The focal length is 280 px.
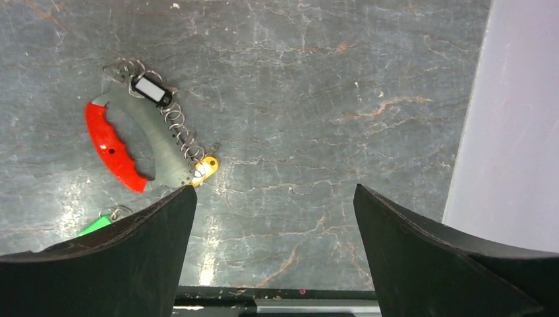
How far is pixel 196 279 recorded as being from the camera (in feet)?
1.259

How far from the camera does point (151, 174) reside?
352mm

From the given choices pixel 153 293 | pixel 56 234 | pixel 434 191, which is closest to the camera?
pixel 153 293

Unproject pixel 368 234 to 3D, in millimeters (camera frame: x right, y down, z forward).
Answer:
(41, 34, 128)

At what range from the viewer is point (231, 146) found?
0.380 m

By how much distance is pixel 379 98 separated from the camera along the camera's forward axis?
0.444m

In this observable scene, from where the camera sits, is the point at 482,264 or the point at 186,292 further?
the point at 186,292

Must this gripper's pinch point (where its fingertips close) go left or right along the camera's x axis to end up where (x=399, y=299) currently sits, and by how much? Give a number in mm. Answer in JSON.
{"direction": "right", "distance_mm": 43}

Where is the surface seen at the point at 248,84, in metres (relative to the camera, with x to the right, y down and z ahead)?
(-0.040, -0.100, 0.379)

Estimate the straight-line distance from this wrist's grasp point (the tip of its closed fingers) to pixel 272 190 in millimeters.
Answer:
257

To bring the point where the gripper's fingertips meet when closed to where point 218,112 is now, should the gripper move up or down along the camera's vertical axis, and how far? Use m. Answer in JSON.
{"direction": "up", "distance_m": 0.078}

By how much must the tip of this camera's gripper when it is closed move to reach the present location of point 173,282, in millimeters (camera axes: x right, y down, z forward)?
(-42, 34, -31)

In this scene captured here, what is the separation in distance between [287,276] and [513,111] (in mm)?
468

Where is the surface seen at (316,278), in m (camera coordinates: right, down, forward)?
(0.060, 0.186, 0.443)

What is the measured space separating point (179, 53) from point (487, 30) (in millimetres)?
527

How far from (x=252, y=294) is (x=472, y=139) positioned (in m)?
0.470

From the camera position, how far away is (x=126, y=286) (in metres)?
0.081

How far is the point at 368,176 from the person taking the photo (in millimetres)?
453

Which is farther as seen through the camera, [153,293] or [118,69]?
[118,69]

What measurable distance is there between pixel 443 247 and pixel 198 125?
332 mm

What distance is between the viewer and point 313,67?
0.405 meters

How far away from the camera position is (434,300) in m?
0.075

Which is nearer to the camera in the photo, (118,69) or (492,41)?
(118,69)

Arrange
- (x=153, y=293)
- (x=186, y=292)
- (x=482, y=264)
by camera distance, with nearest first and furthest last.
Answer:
(x=482, y=264)
(x=153, y=293)
(x=186, y=292)

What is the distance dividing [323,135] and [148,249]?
0.350 metres

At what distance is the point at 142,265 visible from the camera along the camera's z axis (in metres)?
0.091

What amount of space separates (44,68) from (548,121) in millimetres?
682
